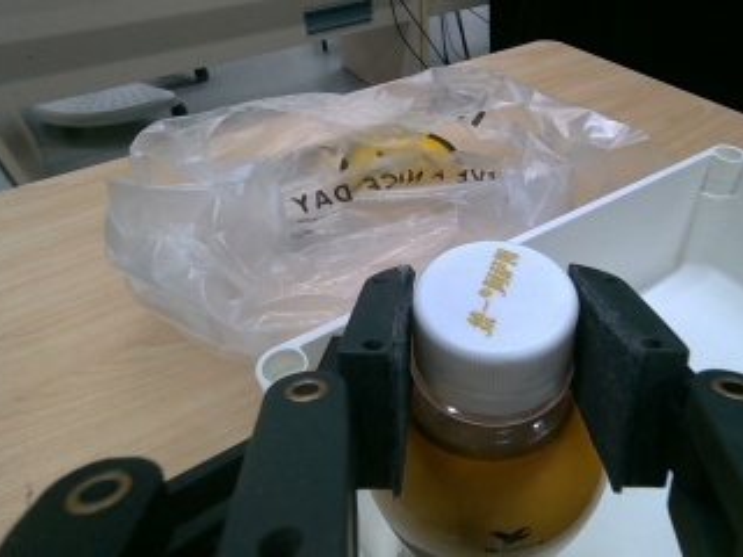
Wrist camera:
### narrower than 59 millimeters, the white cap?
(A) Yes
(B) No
A

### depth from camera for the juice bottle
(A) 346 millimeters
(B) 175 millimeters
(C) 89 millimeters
C

